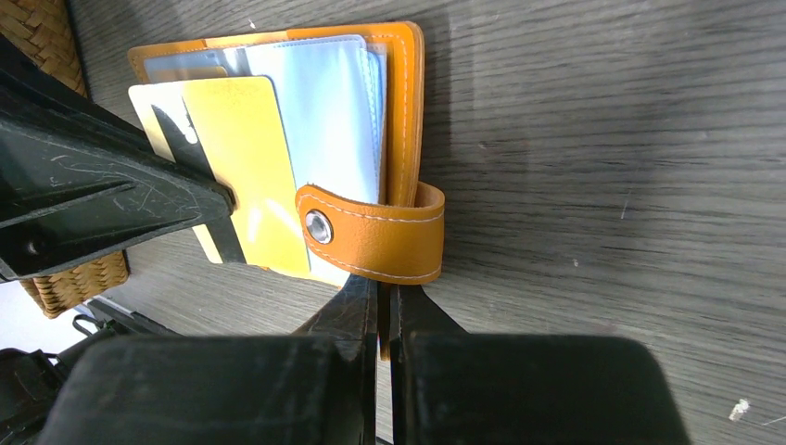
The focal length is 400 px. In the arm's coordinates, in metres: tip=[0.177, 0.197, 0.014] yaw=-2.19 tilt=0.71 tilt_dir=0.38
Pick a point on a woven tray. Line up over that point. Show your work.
Woven tray: pixel (33, 19)
Where the gripper would land: (394, 263)
Offset right in the image ≈ -0.199 m
Offset up in the image ≈ 0.079 m
Image right, in the arm's axes = (cos(yaw), sin(yaw)) = (cos(-2.19), sin(-2.19)) = (-0.580, -0.814)
Image up, in the arm's axes = (-sin(yaw), cos(yaw)) = (0.814, -0.580)
Move = offset right × image right + offset up × image up = -0.199 × (-0.580, -0.814) + 0.079 × (0.814, -0.580) = (0.180, 0.116) m
Target = tip + move = (0.177, 0.197) + (0.180, 0.116) = (0.357, 0.313) m
Length of the move = √(0.180² + 0.116²) = 0.214 m
Already lined up (within 0.02 m)? 0.214 ≥ 0.02, so no
